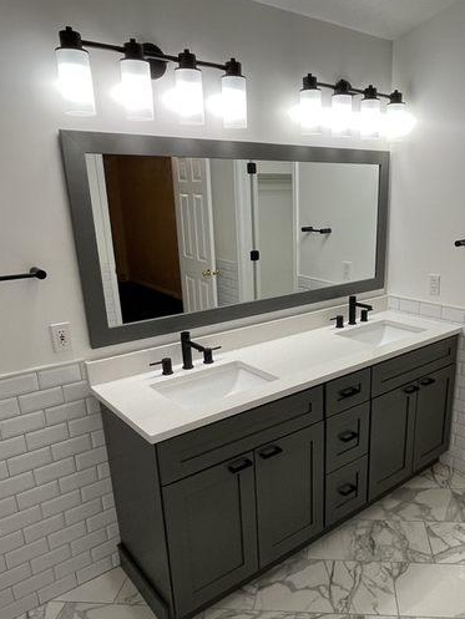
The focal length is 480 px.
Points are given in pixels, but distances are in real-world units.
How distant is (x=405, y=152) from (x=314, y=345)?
1.20 m

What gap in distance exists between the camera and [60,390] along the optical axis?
1.93 m

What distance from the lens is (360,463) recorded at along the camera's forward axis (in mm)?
2153

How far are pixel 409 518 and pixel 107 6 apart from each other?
8.21 feet

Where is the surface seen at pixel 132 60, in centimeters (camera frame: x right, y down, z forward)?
(-31, -83, 177)

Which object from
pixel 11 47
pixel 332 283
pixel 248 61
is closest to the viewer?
pixel 11 47

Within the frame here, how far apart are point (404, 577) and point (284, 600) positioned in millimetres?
525

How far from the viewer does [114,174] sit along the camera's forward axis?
1.94 metres

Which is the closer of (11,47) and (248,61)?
(11,47)

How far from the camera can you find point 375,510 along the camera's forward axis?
7.63ft

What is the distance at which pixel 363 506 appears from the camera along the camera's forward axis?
223 centimetres

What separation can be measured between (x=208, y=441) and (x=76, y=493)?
726 millimetres

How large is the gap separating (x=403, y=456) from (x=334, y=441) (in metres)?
0.58

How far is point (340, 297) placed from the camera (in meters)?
2.64

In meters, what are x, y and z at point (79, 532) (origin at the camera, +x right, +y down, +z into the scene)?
(-0.61, 0.94, 2.07)

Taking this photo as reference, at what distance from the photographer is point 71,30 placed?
1.70m

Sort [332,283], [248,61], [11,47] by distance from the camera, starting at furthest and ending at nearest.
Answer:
1. [332,283]
2. [248,61]
3. [11,47]

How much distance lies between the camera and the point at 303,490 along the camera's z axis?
196cm

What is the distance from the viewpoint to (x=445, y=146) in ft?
7.70

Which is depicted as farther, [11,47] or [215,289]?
[215,289]

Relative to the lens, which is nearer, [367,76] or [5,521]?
[5,521]

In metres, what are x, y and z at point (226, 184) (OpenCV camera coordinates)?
(0.00, -0.54, 2.21)

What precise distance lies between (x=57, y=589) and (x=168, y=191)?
1.70m
